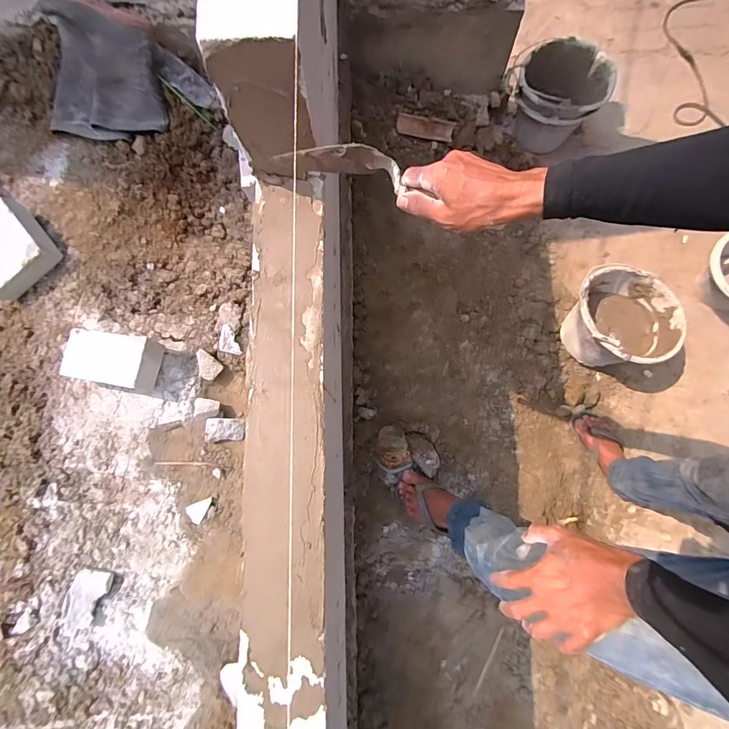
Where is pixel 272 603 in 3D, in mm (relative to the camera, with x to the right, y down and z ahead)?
(-106, 275, 448)

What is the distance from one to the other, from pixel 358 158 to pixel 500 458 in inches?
35.00

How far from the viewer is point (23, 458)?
3.232 feet

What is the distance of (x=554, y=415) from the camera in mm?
1176

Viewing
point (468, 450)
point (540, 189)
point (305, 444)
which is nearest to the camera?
point (540, 189)

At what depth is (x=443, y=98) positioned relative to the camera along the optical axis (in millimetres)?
1242

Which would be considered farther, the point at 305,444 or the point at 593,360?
the point at 593,360

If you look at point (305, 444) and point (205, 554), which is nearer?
point (305, 444)

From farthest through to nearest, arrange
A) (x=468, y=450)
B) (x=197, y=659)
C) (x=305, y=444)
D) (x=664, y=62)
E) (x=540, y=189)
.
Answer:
(x=664, y=62), (x=468, y=450), (x=197, y=659), (x=305, y=444), (x=540, y=189)

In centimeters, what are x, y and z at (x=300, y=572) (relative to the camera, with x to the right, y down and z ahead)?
(-7.5, 24.4, 45.6)

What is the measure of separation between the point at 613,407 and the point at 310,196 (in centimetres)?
111.7

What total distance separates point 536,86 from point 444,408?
109.3 centimetres

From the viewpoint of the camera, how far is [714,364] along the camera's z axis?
117.2 cm

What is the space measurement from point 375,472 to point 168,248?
85.9cm

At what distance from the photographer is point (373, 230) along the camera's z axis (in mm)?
1135

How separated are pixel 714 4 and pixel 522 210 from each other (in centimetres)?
188.8

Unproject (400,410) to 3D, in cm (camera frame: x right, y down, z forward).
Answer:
(9.6, 12.3, 103.0)

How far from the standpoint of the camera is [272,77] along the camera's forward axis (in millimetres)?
408

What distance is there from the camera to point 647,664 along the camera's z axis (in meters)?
0.41

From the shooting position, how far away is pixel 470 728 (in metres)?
0.88

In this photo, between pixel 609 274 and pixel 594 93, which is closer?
pixel 609 274

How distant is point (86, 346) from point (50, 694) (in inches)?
27.27

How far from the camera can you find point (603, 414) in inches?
46.67
